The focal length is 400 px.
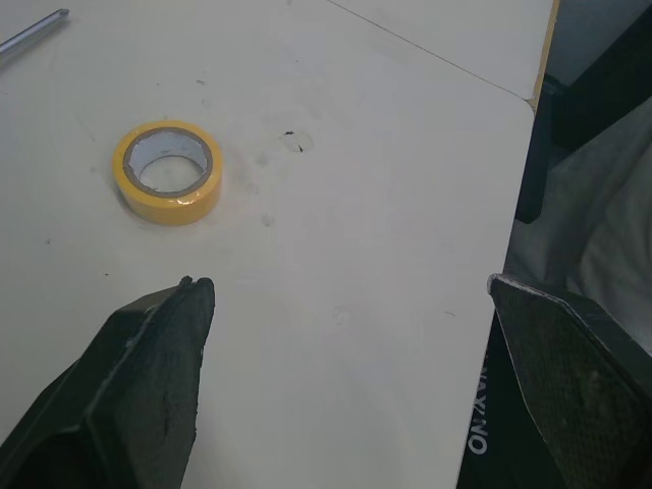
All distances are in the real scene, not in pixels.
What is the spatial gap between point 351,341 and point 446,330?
4.9 centimetres

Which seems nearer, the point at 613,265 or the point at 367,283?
the point at 367,283

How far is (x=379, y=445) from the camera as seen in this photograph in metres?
0.163

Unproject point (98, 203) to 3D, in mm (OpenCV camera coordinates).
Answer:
(-101, -19, 180)

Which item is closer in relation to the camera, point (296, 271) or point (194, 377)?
point (194, 377)

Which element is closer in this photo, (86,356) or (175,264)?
(86,356)

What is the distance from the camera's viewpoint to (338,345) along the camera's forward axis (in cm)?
17.7

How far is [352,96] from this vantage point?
9.72 inches

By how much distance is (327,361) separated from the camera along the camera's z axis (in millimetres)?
173

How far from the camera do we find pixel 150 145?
0.620 feet

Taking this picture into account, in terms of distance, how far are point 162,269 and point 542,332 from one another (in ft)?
0.490

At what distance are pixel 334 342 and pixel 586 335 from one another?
0.398ft

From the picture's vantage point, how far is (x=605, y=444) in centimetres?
6.2

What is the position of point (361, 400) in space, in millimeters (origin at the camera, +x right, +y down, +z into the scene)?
(16, 66, 169)

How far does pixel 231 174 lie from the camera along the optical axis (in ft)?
0.666

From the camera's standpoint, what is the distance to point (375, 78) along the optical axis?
0.258 meters

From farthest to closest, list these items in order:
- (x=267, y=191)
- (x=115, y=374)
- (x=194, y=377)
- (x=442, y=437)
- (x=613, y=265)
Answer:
1. (x=613, y=265)
2. (x=267, y=191)
3. (x=442, y=437)
4. (x=194, y=377)
5. (x=115, y=374)

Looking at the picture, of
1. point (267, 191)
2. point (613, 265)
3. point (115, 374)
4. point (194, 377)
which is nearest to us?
point (115, 374)

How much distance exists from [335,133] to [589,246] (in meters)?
0.360

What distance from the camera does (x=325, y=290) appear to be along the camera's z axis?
0.188m

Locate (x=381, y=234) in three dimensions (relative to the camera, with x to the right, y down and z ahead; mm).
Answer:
(30, -5, 209)

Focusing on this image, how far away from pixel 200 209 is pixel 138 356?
131 millimetres

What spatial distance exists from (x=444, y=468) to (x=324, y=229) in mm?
119
